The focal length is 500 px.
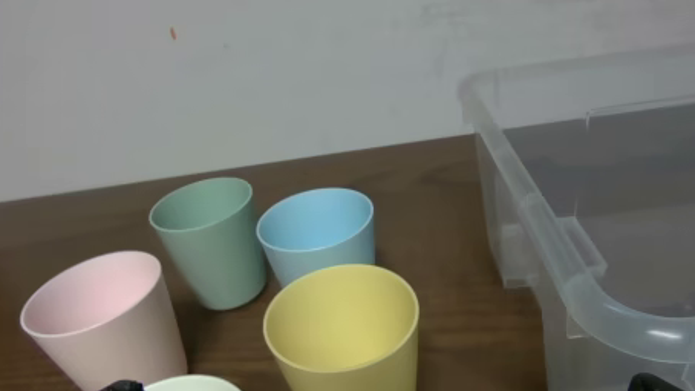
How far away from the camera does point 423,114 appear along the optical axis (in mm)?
582

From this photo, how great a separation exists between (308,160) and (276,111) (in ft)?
0.228

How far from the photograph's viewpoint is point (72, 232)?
0.548 metres

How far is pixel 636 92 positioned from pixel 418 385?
267 mm

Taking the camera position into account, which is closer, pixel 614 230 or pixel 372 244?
pixel 372 244

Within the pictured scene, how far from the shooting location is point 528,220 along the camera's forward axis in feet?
0.664

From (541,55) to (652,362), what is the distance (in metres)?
0.457

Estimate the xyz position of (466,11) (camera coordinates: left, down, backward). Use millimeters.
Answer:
(-125, -192, -527)

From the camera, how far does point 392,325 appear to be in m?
0.264

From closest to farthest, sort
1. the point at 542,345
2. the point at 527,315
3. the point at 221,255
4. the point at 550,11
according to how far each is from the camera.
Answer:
the point at 542,345
the point at 527,315
the point at 221,255
the point at 550,11

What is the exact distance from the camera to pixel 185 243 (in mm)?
347

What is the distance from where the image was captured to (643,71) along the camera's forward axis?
0.356 metres

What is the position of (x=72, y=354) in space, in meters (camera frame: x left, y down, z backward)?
(0.148, 0.086, -0.270)

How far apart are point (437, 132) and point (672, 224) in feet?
0.918

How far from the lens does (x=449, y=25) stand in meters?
0.534

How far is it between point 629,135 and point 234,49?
1.313 feet

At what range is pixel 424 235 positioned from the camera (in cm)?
43.4

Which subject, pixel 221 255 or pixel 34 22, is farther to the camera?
pixel 34 22

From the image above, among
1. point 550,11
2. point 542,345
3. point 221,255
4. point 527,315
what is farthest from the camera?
point 550,11

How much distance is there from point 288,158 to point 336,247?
334mm

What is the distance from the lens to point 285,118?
59.2 centimetres

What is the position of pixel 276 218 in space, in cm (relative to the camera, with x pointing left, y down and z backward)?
(4.9, 1.6, -34.6)

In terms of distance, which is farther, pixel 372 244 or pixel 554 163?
pixel 554 163
